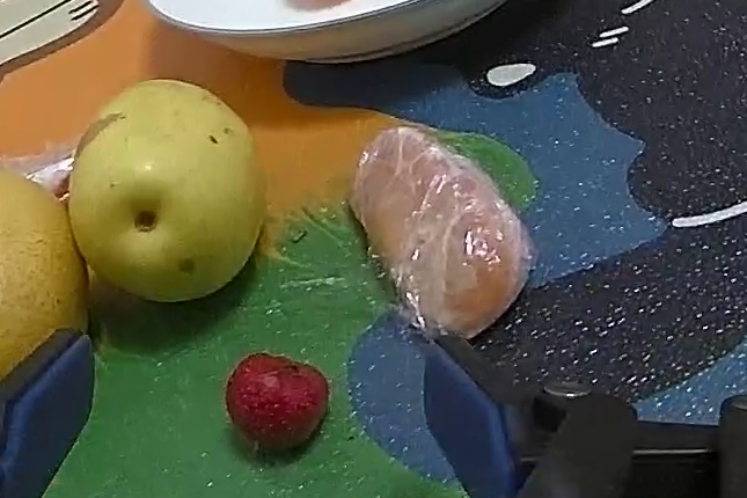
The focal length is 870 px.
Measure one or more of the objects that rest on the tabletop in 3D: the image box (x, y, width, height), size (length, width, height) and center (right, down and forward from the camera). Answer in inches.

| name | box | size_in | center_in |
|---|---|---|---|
| red berry | [225, 353, 104, 98] | [0.9, 0.7, 0.9] | [-0.9, 1.6, 8.3] |
| plastic-wrapped sausage | [350, 126, 184, 211] | [2.5, 1.4, 0.9] | [0.7, -0.2, 9.4] |

